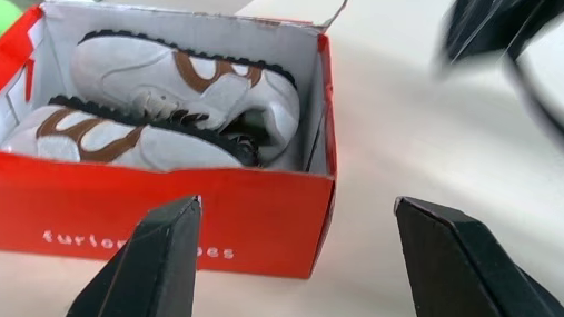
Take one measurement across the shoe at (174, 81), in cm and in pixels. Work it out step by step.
Actual span ≈ 14.4 cm
Opposite edges: (76, 47), (297, 123)
Apparent span = √((297 − 76)² + (123 − 47)²) = 234 px
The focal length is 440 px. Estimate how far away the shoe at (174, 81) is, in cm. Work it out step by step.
Depth = focal length × actual span ÷ apparent span = 440 × 14.4 ÷ 234 = 27.1 cm
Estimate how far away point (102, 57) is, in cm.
26.6
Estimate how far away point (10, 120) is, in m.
0.248
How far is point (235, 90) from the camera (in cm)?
26.2
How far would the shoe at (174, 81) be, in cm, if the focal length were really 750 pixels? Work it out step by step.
Depth = focal length × actual span ÷ apparent span = 750 × 14.4 ÷ 234 = 46.2 cm
